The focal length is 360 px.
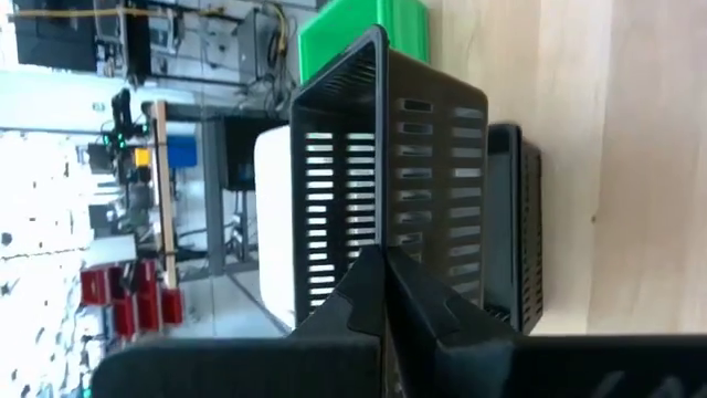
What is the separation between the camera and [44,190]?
3267mm

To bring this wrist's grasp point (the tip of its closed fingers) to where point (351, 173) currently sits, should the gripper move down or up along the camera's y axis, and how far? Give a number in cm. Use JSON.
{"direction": "up", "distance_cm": 3.7}

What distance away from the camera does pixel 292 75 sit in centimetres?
249.8

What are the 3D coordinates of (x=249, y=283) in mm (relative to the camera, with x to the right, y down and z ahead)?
(-1055, 800, 3509)

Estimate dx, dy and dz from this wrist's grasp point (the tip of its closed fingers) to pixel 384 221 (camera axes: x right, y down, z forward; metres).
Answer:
(-0.001, -0.013, 0.004)

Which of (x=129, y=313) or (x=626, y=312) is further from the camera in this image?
(x=129, y=313)

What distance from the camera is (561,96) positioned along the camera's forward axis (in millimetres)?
264

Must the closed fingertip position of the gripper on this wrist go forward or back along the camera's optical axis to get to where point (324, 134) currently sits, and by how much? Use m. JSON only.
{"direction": "forward", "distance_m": 0.105}

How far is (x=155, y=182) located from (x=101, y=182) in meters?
1.737

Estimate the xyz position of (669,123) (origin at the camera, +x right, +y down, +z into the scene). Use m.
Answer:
(0.189, -0.047, 0.213)

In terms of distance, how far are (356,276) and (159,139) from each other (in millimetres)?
2527

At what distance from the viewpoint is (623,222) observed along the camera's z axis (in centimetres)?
23.5

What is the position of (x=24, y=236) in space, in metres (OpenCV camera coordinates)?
(-3.022, 0.309, 3.226)

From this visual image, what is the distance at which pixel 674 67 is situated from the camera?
8.29 inches

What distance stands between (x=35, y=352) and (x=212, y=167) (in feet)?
9.199

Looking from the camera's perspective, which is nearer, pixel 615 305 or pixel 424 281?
pixel 424 281

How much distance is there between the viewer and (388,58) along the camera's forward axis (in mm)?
118

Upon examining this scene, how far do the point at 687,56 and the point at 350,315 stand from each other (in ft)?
0.856

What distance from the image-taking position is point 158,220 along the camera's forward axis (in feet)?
7.719

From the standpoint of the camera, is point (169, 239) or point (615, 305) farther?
point (169, 239)

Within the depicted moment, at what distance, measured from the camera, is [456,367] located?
5.4 centimetres

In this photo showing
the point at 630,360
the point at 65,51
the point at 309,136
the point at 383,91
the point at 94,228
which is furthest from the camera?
the point at 94,228

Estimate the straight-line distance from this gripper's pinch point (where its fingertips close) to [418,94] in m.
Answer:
0.061

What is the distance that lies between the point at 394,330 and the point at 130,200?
2703mm

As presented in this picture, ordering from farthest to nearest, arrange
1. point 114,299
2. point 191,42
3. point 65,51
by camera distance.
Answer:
point 114,299, point 191,42, point 65,51

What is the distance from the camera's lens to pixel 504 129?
0.246 m

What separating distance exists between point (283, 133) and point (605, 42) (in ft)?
0.931
